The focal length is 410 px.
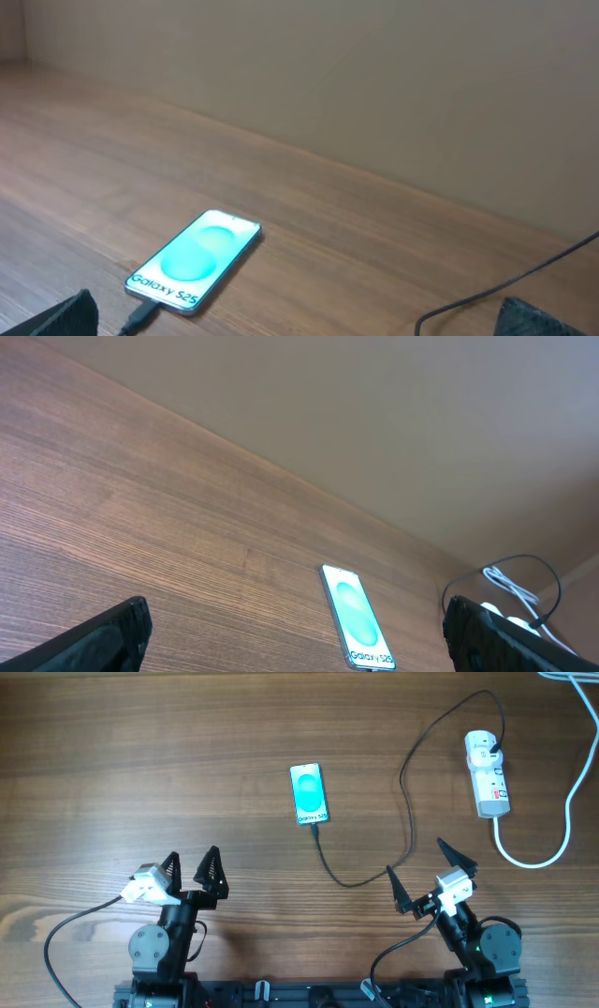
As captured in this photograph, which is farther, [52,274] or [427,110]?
[427,110]

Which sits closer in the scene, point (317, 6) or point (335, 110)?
point (317, 6)

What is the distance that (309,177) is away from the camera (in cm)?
60.3

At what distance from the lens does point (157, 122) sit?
2.300 ft

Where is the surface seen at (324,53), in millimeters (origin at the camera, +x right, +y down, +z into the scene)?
(37, -172, 623)

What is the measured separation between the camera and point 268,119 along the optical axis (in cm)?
70.7

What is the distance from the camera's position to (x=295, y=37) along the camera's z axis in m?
0.634

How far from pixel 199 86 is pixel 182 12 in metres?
0.129

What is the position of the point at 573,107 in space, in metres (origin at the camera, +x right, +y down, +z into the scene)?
(0.334, -0.074, 0.503)

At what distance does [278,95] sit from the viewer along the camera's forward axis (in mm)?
682

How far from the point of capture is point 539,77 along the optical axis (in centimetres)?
50.8

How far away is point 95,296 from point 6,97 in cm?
53.9

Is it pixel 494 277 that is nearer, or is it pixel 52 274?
pixel 52 274

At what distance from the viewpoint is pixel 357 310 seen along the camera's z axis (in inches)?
14.71

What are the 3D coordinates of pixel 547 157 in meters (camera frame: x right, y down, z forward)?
(0.320, -0.014, 0.533)

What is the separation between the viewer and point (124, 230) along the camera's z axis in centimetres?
42.0

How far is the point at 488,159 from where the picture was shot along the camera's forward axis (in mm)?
566

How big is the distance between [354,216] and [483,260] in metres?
0.157

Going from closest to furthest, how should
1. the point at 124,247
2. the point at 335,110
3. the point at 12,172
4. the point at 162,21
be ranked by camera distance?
1. the point at 124,247
2. the point at 12,172
3. the point at 335,110
4. the point at 162,21

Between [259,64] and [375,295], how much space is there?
431 millimetres

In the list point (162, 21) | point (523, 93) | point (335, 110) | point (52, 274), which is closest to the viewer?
point (52, 274)

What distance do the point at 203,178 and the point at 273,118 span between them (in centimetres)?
20.0

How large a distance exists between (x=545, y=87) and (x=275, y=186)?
0.362 m
